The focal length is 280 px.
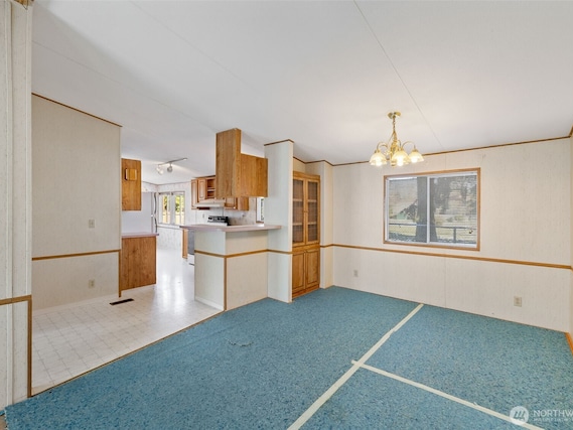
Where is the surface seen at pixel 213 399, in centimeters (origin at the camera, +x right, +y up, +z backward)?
(-54, -137, -204)

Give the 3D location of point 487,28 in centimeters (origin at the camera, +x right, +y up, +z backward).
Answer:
(123, 114, -171)

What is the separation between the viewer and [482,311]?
3.83 metres

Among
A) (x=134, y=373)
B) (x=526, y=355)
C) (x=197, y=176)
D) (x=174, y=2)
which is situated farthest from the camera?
(x=197, y=176)

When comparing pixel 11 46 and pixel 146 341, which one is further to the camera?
pixel 146 341

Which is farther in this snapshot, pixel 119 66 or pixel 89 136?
pixel 89 136

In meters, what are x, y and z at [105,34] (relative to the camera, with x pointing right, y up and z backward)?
(-1.40, 1.39, -2.09)

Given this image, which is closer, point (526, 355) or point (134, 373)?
point (134, 373)

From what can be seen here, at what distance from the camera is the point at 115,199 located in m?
4.22

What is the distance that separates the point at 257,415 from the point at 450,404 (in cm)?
141

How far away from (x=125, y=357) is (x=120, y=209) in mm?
2464

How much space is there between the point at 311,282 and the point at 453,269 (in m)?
2.18

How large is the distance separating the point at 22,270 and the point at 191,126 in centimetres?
271

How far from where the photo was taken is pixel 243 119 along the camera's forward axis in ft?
11.4

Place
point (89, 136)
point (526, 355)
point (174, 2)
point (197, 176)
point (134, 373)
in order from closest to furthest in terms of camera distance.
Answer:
point (174, 2)
point (134, 373)
point (526, 355)
point (89, 136)
point (197, 176)

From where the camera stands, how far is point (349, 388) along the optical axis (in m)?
2.21

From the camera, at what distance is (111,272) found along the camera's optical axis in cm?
418

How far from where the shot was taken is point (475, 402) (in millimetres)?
2086

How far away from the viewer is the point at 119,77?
2743 mm

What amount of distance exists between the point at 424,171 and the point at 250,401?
3.88 m

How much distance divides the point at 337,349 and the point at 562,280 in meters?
2.87

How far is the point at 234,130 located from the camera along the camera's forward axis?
3811 millimetres

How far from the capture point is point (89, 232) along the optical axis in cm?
393
